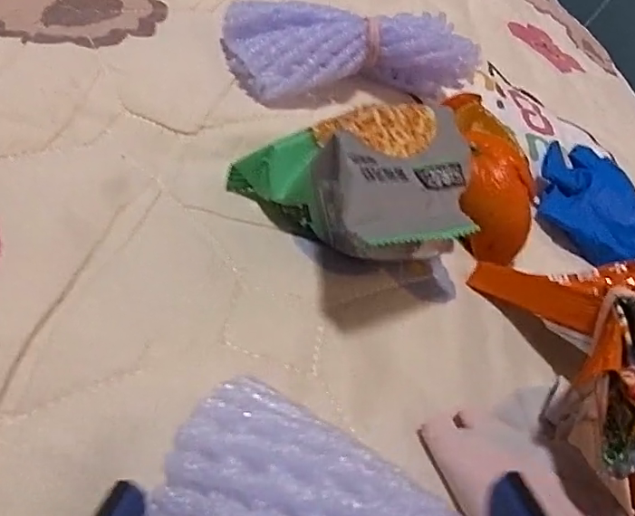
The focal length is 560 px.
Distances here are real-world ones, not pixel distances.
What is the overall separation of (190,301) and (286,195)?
0.052 m

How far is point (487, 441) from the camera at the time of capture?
15.3 cm

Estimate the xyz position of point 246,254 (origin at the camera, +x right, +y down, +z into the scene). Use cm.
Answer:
(-2.2, -0.1, 17.6)

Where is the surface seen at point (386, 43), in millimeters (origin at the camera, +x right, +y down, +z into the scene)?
(33, -106, 258)

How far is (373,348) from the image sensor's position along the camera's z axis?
0.555 feet

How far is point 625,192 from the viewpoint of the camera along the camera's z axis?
11.01 inches

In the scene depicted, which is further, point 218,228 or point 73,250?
point 218,228

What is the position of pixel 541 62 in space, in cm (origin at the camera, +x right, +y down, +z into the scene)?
(18.9, -17.4, 43.2)

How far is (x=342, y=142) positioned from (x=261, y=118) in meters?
0.076

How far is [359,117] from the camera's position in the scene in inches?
7.04

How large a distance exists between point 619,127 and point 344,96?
29.3 centimetres

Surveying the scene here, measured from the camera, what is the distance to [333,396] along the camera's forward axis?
0.151 metres

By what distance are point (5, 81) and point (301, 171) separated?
124 millimetres

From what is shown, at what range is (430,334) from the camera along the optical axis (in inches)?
7.25

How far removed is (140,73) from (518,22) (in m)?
0.399

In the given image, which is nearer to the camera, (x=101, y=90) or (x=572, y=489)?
(x=572, y=489)

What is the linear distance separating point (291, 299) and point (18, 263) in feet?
0.267

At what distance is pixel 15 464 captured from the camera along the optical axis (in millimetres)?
102

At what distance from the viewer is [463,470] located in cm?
14.1

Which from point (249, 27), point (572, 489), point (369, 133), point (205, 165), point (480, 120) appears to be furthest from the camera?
point (480, 120)

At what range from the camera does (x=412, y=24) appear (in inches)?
10.44

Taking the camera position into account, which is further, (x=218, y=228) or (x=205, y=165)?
(x=205, y=165)

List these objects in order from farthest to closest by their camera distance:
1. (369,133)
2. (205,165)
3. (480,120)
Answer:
(480,120) → (205,165) → (369,133)
